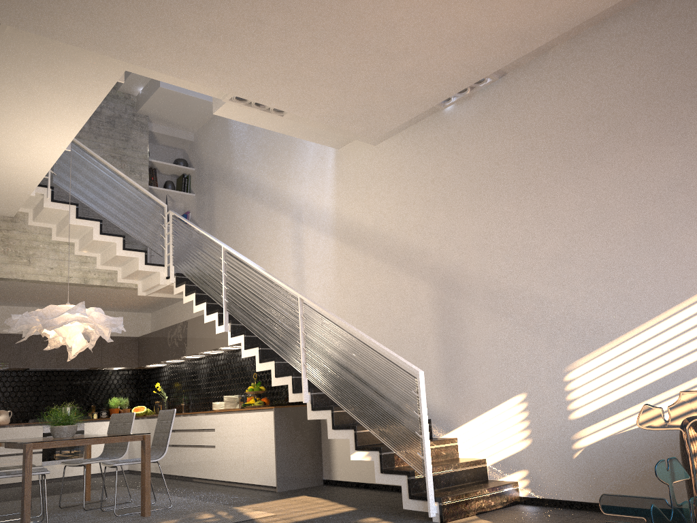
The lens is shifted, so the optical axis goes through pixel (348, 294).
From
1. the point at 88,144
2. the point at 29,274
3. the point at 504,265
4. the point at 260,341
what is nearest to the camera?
the point at 504,265

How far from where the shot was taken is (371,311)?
20.6 feet

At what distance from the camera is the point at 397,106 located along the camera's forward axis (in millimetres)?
5342

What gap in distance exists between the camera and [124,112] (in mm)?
9171

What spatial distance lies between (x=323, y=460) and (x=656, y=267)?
13.5 feet

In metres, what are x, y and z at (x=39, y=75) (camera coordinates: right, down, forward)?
(-2.44, -1.73, 4.75)

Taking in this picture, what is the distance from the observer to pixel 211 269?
7.12m

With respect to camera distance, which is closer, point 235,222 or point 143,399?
point 235,222

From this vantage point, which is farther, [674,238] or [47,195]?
[47,195]

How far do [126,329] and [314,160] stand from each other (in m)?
5.36

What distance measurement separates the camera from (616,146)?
4.35 metres

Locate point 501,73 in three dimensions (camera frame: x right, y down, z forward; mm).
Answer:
(1309, -1888, 5139)

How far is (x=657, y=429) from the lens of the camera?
1.44 metres

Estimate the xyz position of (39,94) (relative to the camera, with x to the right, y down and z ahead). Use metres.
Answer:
(-2.57, -1.67, 5.02)

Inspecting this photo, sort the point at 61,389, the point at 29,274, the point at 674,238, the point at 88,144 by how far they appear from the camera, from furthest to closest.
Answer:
the point at 61,389
the point at 88,144
the point at 29,274
the point at 674,238

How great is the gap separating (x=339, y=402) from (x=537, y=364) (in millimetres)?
1635

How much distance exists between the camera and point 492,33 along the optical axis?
4.36m

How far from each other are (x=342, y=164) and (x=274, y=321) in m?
2.07

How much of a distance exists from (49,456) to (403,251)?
6493 millimetres

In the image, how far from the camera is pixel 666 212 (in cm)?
404

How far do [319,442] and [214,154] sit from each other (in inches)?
197

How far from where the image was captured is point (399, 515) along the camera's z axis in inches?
180

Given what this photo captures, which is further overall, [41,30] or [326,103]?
[326,103]
